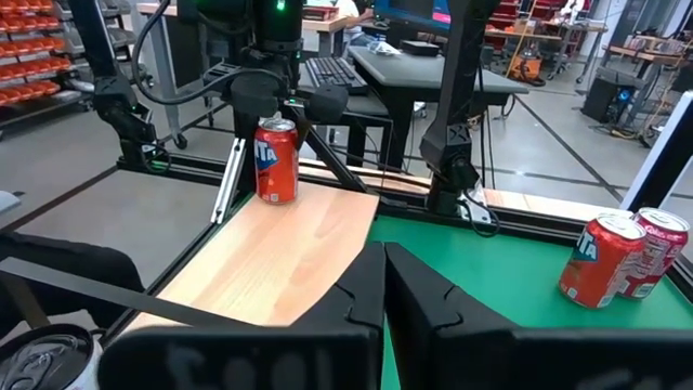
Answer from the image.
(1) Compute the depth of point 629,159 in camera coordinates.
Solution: ~3.44 meters.
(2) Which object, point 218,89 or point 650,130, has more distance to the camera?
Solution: Point 650,130.
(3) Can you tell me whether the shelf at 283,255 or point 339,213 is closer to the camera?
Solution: The shelf at 283,255.
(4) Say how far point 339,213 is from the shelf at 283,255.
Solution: ~0.13 meters.
